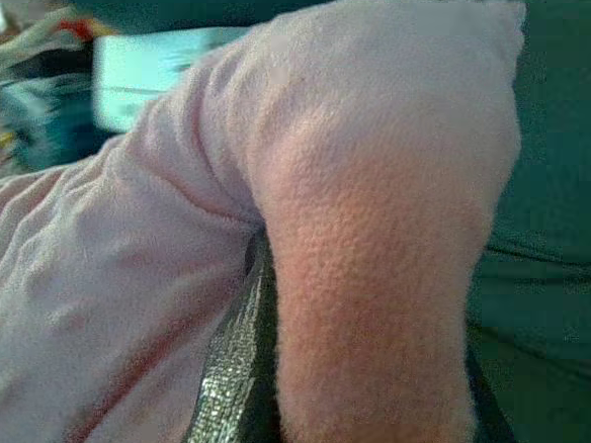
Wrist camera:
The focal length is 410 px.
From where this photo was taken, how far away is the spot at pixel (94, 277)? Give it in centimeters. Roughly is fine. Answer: About 10 centimeters
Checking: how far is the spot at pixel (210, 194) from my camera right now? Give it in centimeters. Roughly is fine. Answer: About 10 centimeters
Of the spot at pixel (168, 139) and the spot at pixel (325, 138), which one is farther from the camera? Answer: The spot at pixel (168, 139)
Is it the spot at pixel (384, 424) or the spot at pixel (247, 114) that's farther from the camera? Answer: The spot at pixel (247, 114)
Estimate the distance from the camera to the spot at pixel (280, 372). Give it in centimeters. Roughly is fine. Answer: About 6 centimeters
